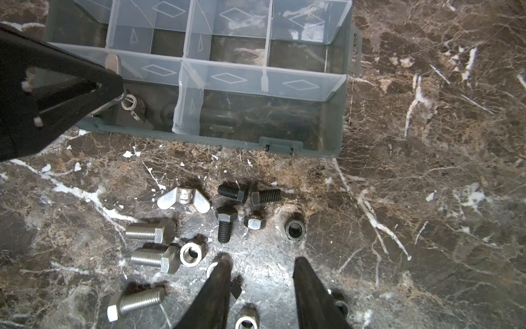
- Suppose the marble at (398, 199) is rotated so it points at the loose screws at (151, 232). Does it then point right or left in the camera's view?
= left
- Hand placement for shoving the loose screws at (151, 232) toward the gripper: left or right side of it, from the camera's view?
= left
- If the marble at (398, 199) were pushed directly toward the centre of the photo, which way would it move in the image, left or right?
= left
